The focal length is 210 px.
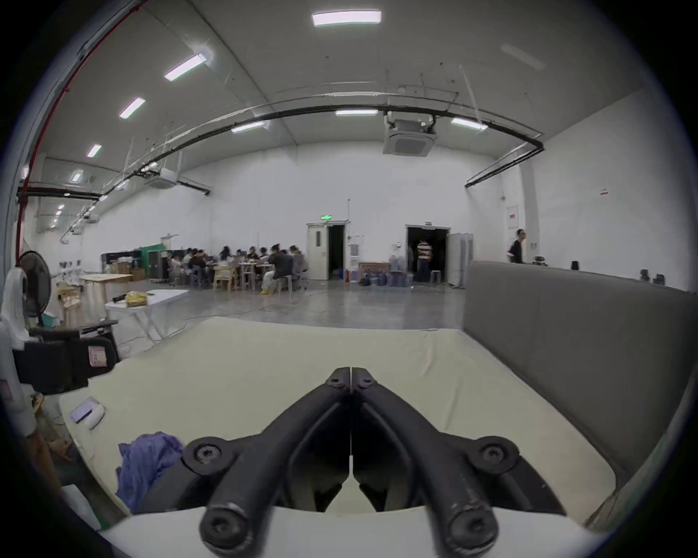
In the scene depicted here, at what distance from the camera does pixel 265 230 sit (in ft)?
23.635

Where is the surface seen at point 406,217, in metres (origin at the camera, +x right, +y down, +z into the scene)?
(2.001, -2.133, 6.808)

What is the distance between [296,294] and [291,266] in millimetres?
722

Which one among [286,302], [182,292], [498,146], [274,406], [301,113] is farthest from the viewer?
[498,146]

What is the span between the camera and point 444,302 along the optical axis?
14.762ft

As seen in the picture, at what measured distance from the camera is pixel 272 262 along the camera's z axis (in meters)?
4.794

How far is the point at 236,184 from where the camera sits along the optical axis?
704.2 cm

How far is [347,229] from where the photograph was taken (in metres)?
7.008

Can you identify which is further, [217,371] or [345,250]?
[345,250]

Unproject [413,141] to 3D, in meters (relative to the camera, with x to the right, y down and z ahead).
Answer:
(1.258, -2.702, 3.353)

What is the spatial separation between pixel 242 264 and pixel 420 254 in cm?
585.2

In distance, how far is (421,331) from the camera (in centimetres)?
135.4

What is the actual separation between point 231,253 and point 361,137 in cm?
661.5

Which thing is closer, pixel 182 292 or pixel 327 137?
pixel 182 292

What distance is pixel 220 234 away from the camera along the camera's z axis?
7.334 meters

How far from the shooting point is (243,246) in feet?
24.063

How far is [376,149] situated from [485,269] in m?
7.186
